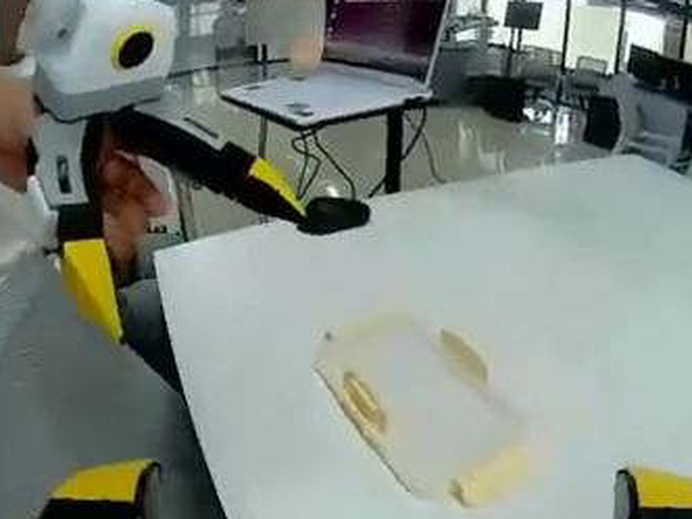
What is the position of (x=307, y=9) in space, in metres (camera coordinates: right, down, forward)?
(-0.575, -3.378, 5.247)

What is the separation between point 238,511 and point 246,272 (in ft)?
0.983

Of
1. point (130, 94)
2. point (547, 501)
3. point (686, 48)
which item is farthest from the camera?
point (686, 48)

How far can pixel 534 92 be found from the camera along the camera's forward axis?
16.102 ft

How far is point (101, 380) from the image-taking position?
0.896 ft

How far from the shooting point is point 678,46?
342.6cm

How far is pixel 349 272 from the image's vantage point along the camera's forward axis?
1.668ft

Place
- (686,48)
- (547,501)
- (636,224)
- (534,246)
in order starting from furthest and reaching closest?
1. (686,48)
2. (636,224)
3. (534,246)
4. (547,501)

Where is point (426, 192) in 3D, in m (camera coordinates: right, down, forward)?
(0.131, -0.110, 0.709)

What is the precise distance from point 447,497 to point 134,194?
28.6cm

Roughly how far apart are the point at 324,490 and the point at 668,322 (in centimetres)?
41.4

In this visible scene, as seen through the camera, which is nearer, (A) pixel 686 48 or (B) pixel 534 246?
(B) pixel 534 246

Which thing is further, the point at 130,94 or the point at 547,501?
the point at 547,501

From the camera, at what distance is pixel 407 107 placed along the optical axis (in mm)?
679

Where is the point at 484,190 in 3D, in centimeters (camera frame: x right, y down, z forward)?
(23.7, -11.8, 72.2)

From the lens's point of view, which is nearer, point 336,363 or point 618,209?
point 336,363

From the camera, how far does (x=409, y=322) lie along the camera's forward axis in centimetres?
42.8

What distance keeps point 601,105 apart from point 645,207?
10.836 ft

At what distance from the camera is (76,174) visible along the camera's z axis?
194mm

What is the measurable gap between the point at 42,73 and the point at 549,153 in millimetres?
3862

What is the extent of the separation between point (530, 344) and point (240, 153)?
312 millimetres

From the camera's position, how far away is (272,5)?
16.850ft

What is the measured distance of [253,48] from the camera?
17.523ft
